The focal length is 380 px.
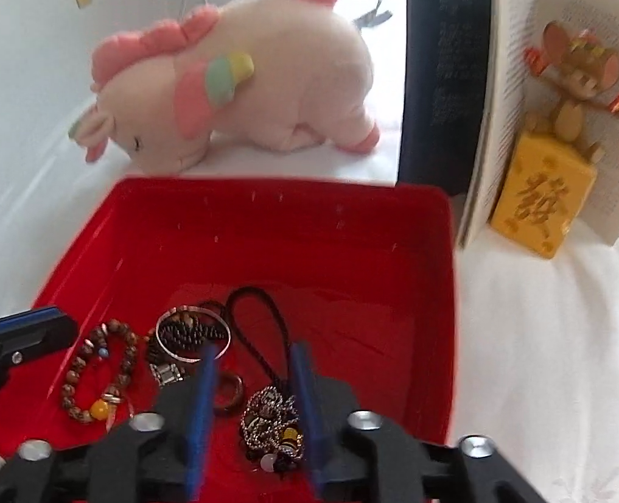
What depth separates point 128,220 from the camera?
0.28m

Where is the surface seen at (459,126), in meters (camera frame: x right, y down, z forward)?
(0.114, -0.091, 0.250)

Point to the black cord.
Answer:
(260, 321)

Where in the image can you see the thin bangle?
[192,334]

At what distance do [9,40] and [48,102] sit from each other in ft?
0.94

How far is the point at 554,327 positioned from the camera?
8.66 inches

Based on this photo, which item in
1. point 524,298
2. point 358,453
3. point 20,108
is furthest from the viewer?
point 20,108

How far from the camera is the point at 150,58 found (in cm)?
28.6

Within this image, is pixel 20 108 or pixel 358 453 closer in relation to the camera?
pixel 358 453

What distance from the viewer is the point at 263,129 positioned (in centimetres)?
33.8

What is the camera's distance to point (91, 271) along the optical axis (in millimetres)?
249

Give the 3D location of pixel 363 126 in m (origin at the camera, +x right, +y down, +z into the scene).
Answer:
(0.053, -0.118, 0.339)

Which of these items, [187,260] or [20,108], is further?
[20,108]

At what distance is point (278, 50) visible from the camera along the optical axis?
277 mm

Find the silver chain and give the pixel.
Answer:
(269,416)

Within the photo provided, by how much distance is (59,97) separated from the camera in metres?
1.03

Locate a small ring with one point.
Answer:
[228,391]

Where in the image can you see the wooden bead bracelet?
(99, 370)

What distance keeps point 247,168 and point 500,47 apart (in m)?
0.26

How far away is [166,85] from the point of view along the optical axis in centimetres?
28.7

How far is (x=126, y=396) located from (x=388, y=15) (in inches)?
15.09

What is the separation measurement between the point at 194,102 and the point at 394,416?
0.894ft
